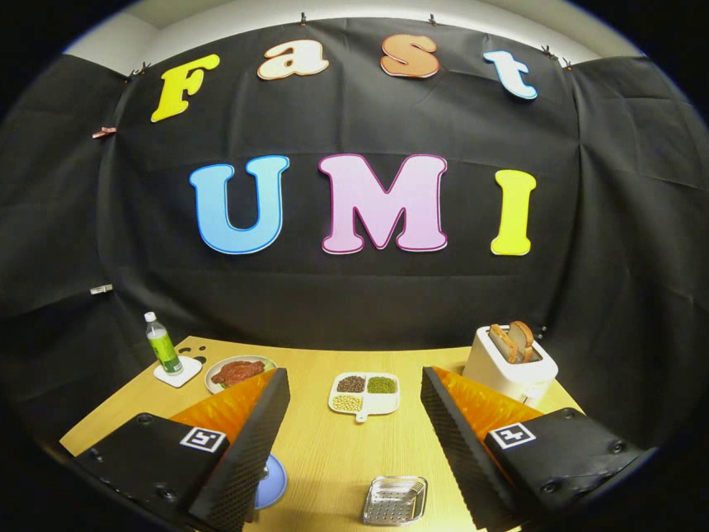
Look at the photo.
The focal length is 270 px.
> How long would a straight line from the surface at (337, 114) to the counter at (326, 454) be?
~38.3 in
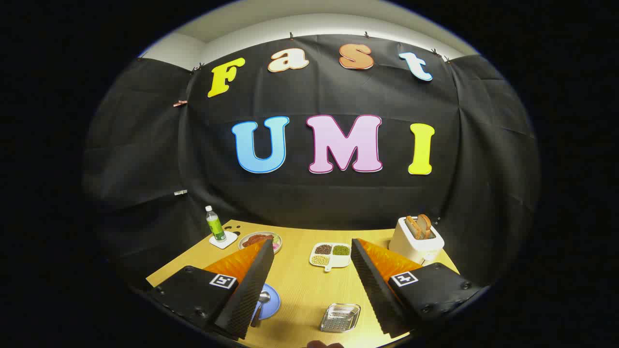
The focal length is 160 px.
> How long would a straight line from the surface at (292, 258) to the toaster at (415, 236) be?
~18.7 in
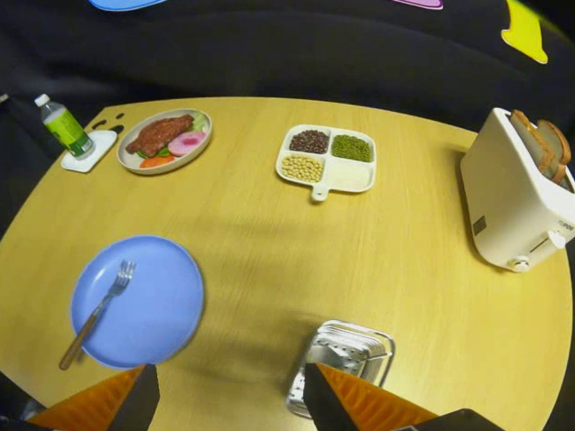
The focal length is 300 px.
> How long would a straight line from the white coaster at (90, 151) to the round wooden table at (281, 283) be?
~22.7 in
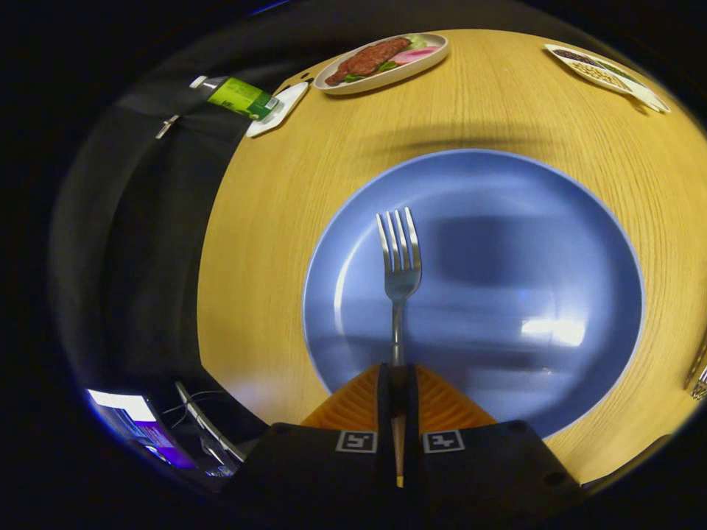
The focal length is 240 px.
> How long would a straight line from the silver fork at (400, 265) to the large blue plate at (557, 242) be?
~4.0 in
